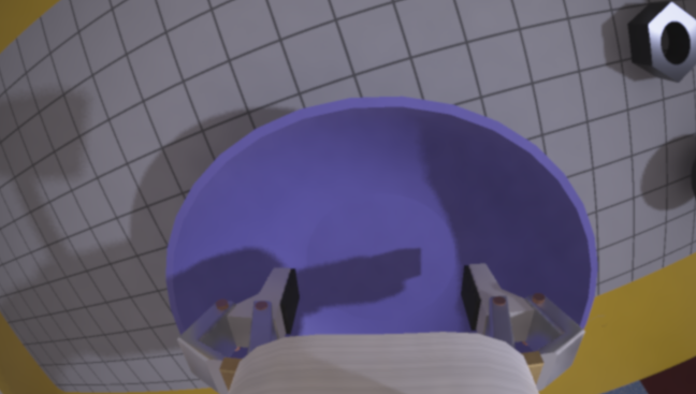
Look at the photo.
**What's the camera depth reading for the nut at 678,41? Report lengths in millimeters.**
approximately 128 mm

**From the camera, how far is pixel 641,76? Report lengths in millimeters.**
approximately 144 mm

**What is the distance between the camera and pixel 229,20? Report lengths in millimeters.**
approximately 150 mm

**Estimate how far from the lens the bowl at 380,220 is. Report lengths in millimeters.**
approximately 176 mm

